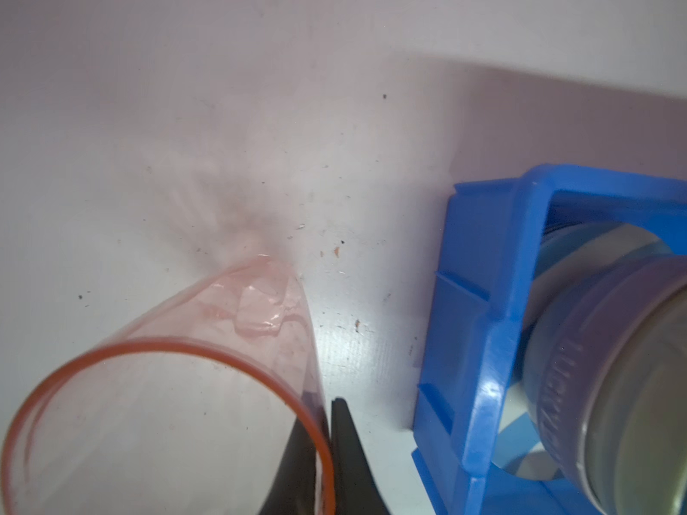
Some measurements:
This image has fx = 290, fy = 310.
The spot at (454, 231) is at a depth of 23.0 cm.
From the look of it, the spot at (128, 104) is 18.3 cm from the camera.
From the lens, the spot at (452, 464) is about 20.3 cm away.
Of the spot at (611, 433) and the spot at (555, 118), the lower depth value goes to the spot at (611, 433).
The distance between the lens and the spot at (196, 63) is 18.7 cm.
